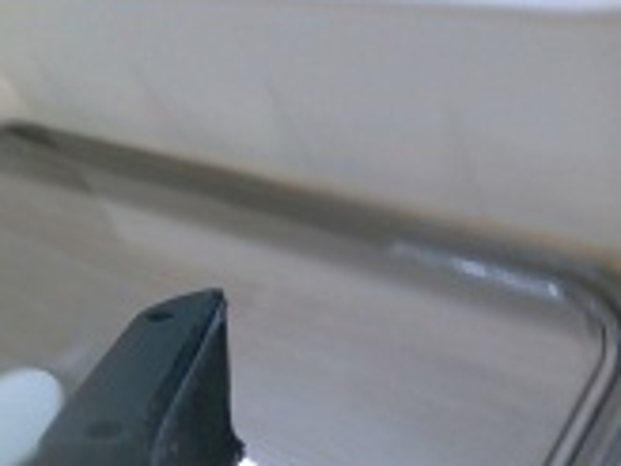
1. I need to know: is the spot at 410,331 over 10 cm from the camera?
Yes
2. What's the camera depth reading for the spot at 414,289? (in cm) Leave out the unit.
21.6
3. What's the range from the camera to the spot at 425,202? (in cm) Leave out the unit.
22.3
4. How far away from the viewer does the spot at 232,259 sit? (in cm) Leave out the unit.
25.3
